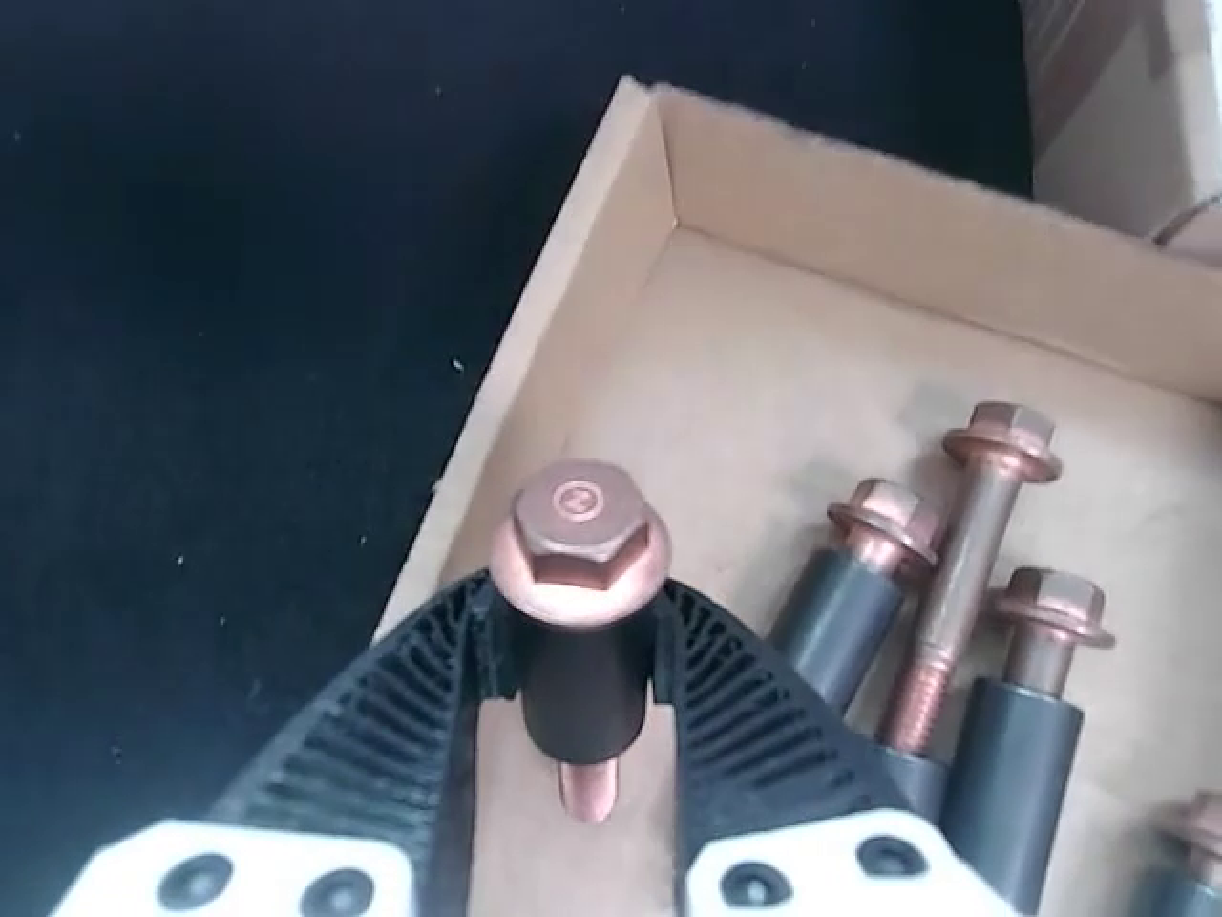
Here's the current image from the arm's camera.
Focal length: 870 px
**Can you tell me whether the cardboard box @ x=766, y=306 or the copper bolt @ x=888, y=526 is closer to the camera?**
the copper bolt

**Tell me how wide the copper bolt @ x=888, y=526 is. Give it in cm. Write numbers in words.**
two centimetres

